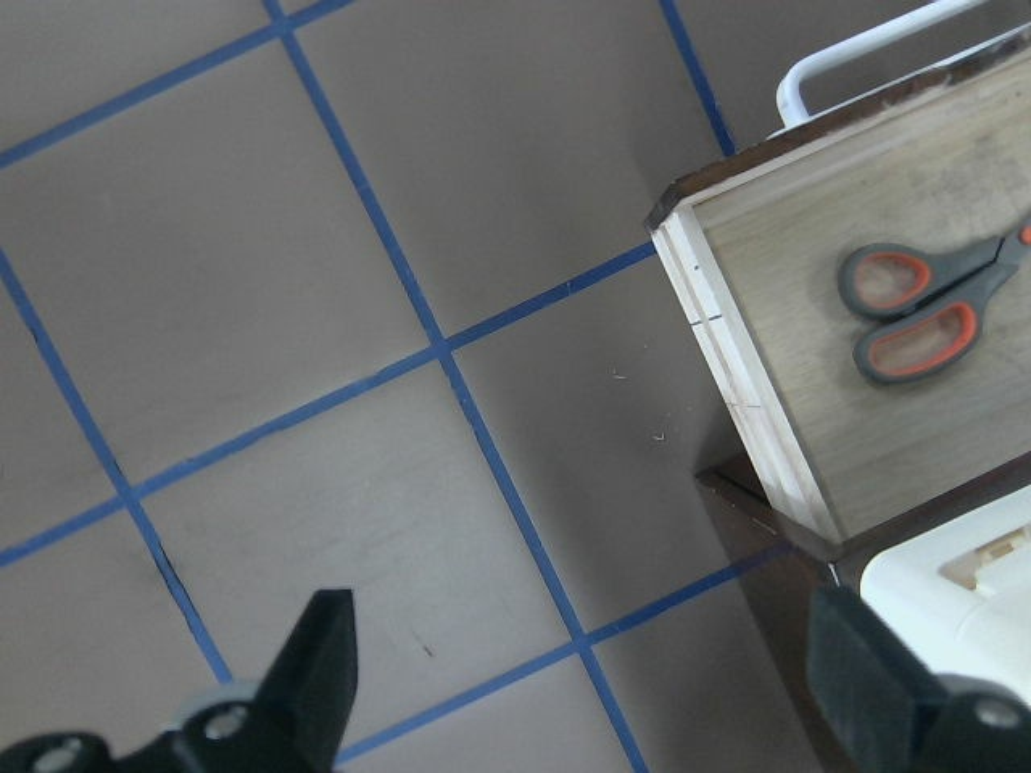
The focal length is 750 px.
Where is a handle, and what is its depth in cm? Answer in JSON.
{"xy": [907, 350], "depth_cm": 40.7}
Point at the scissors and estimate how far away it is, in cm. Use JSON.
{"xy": [931, 297], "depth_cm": 40.5}
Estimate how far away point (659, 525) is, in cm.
54.2
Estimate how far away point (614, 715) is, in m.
0.551
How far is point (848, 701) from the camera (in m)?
0.129
